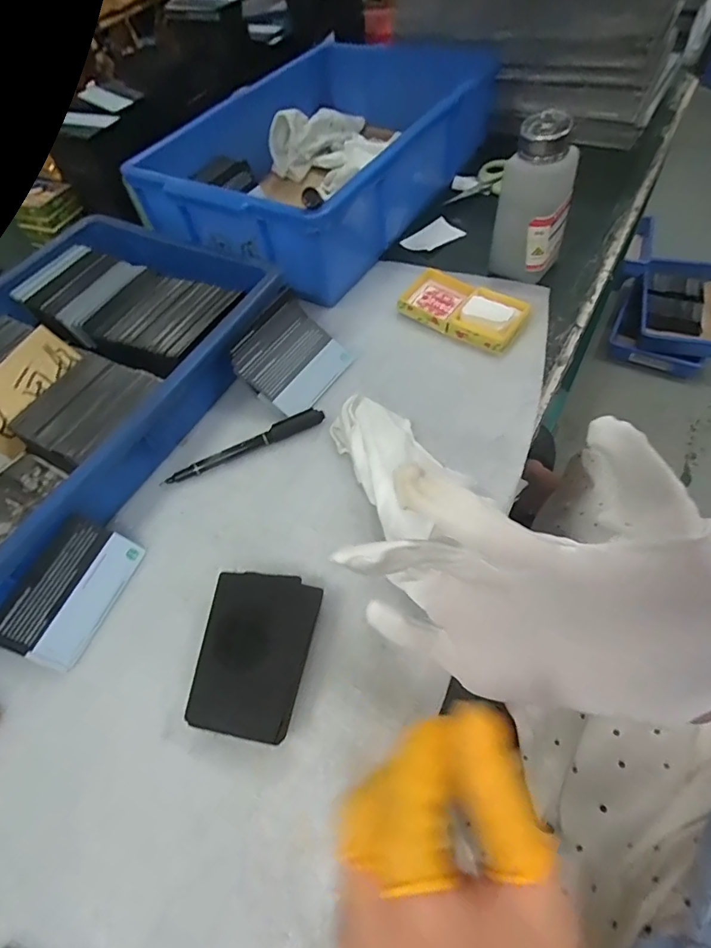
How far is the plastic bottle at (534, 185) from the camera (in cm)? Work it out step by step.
Endpoints: (553, 109), (518, 281)
Actual size ≈ 15.6 cm
Size in pixels = √((553 - 518)² + (281 - 109)²) = 176 px
Focal length ≈ 480 px
Distance = focal length × actual size / size in pixels = 480 × 15.6 / 176 = 42.5 cm
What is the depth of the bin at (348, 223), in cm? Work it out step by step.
Endpoints: (182, 243), (487, 52)
Actual size ≈ 39.1 cm
Size in pixels = √((487 - 182)² + (243 - 52)²) = 360 px
Distance = focal length × actual size / size in pixels = 480 × 39.1 / 360 = 52.1 cm
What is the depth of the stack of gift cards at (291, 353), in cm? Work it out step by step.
Endpoints: (254, 324), (325, 392)
Actual size ≈ 8.4 cm
Size in pixels = √((325 - 254)² + (392 - 324)²) = 98 px
Distance = focal length × actual size / size in pixels = 480 × 8.4 / 98 = 41.1 cm
